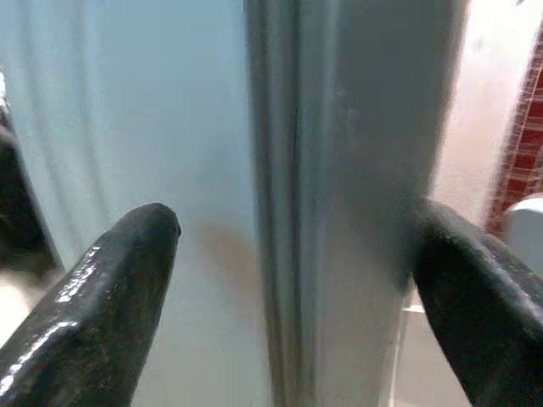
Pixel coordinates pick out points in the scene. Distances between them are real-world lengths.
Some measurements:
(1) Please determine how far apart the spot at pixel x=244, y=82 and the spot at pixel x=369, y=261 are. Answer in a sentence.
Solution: Between the spot at pixel x=244, y=82 and the spot at pixel x=369, y=261, the distance is 0.052 meters.
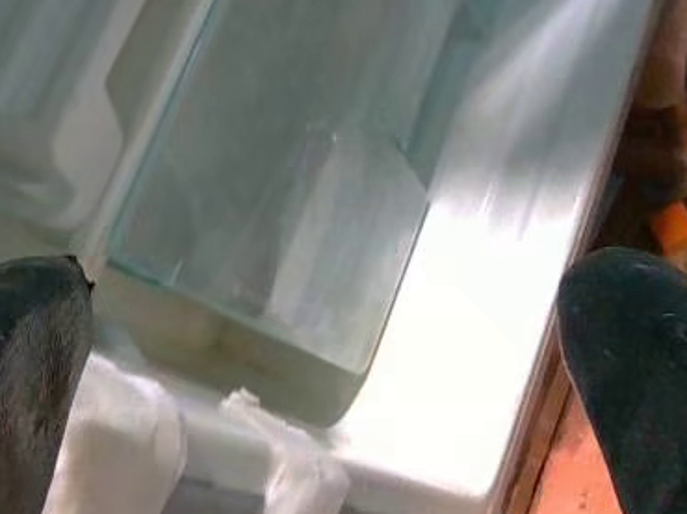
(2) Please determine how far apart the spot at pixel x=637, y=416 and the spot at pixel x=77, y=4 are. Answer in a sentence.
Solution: Between the spot at pixel x=637, y=416 and the spot at pixel x=77, y=4, the distance is 0.229 meters.
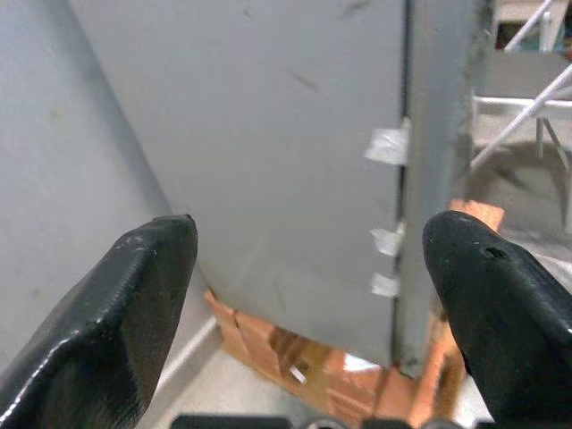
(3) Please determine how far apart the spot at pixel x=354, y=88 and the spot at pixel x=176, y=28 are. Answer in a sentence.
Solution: Between the spot at pixel x=354, y=88 and the spot at pixel x=176, y=28, the distance is 0.208 meters.
